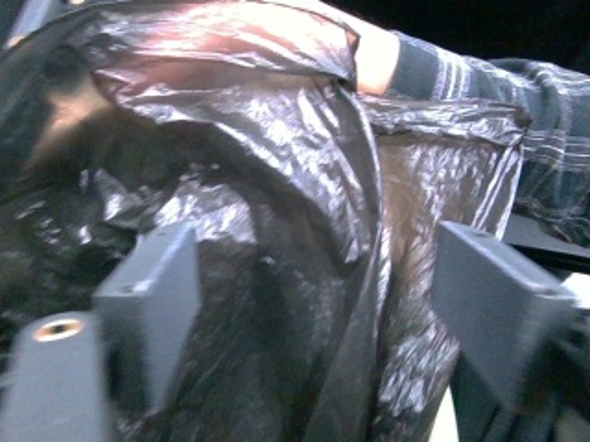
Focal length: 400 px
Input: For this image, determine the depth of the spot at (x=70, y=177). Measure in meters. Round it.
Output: 0.13 metres
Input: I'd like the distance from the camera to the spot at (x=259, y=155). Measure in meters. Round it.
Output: 0.11 metres
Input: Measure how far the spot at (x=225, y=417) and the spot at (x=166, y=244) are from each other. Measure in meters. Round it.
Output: 0.06 metres
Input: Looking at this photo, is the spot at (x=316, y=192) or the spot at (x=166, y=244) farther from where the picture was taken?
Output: the spot at (x=316, y=192)
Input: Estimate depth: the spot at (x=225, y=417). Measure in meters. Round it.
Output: 0.12 metres
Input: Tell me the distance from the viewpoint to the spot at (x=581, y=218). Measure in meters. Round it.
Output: 0.33 metres
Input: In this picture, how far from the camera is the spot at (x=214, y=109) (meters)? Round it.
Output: 0.12 metres
